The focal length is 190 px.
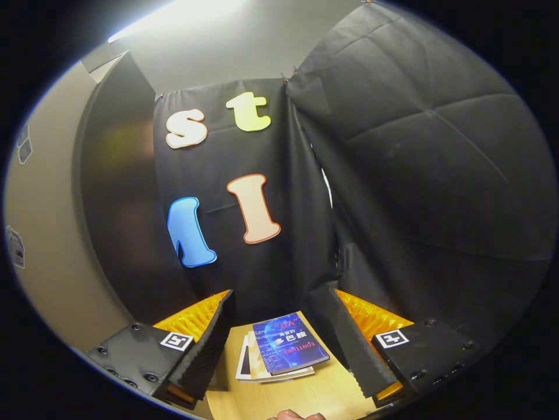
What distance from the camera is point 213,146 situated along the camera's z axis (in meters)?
0.729

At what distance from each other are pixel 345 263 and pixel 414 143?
600 mm

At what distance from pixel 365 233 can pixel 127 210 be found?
681 mm

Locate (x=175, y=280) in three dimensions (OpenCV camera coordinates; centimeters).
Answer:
(-27.2, 20.6, 40.1)

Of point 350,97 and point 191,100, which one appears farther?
point 191,100

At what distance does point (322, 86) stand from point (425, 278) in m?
0.809

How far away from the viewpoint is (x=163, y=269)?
36.3 centimetres

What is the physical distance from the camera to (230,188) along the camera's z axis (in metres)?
0.741

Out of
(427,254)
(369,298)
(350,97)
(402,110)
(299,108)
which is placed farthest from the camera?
(299,108)

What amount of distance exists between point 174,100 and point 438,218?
1.145 meters

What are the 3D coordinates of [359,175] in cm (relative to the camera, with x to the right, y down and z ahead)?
(25.4, -12.4, 54.7)

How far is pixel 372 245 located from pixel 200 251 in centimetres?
62.4

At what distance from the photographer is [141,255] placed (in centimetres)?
29.5

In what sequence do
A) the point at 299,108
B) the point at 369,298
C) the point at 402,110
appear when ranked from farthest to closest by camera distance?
the point at 299,108, the point at 369,298, the point at 402,110

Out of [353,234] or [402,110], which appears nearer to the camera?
[402,110]

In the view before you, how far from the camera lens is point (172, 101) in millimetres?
661

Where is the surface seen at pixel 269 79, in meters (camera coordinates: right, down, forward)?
(-0.056, -0.851, 0.820)

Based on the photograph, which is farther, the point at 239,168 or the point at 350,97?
the point at 239,168

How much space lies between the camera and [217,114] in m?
0.739

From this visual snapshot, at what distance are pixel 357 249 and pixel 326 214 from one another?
0.688ft

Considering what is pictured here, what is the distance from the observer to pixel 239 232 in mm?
746

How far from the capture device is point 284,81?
837 mm

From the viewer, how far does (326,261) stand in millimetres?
770
